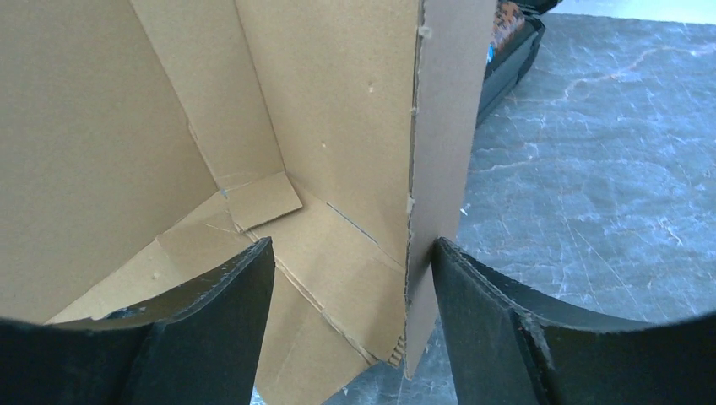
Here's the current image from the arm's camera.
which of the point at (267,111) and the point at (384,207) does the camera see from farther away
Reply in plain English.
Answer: Of the point at (267,111) and the point at (384,207), the more distant from the viewpoint is the point at (267,111).
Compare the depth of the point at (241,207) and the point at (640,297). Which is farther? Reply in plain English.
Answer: Of the point at (241,207) and the point at (640,297), the one with the larger depth is the point at (241,207).
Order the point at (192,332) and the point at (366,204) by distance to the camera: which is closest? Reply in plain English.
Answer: In this photo, of the point at (192,332) and the point at (366,204), the one closer to the camera is the point at (192,332).
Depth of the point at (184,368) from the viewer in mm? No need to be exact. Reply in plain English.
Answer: The estimated depth of the point at (184,368) from the camera is 72 millimeters.
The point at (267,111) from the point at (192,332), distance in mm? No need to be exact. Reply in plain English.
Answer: The straight-line distance between the point at (267,111) and the point at (192,332) is 225 millimeters.
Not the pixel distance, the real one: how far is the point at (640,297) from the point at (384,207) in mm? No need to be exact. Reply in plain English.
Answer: The point at (640,297) and the point at (384,207) are 181 millimeters apart.
